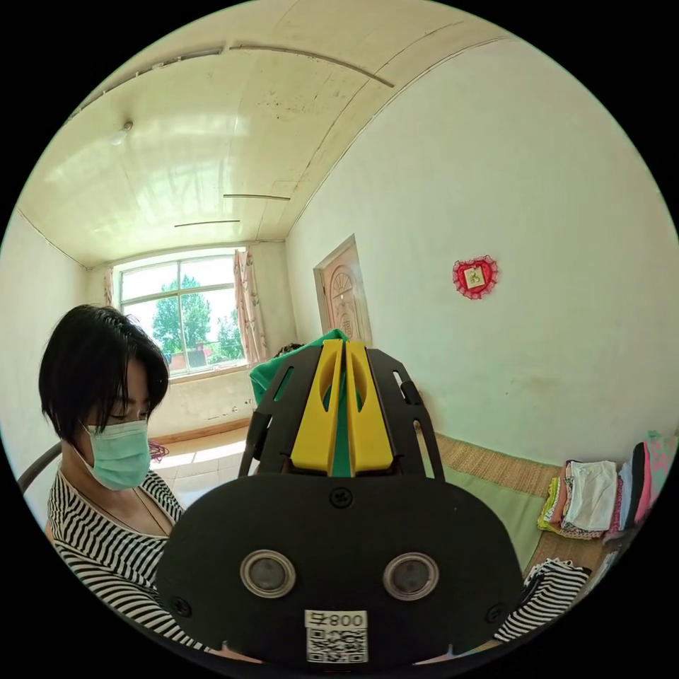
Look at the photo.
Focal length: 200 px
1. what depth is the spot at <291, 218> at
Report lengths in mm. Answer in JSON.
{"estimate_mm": 2522}
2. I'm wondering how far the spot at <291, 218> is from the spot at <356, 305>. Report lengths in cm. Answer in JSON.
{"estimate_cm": 179.8}
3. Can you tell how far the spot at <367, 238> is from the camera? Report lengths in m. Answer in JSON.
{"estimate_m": 1.503}
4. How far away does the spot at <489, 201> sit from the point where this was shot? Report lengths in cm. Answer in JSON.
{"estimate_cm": 67.5}
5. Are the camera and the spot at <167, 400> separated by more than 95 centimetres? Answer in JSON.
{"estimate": true}
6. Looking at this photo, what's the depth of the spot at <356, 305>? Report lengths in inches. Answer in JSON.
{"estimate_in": 75.2}
